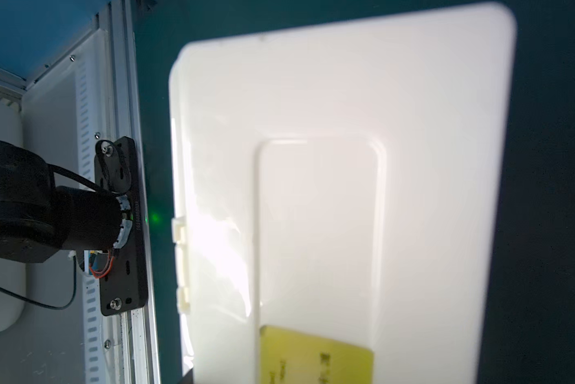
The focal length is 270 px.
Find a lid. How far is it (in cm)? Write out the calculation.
Position in the image: (338, 127)
Endpoints: (177, 246), (491, 244)
Apparent size = sqrt((491 - 177)^2 + (246 - 244)^2) = 314 px
Real size: about 7.5 cm
Distance = focal length * real size / apparent size = 270 * 7.5 / 314 = 6.4 cm
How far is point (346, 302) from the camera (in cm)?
6.5
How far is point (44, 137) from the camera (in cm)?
45.1
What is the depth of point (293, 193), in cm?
6.5
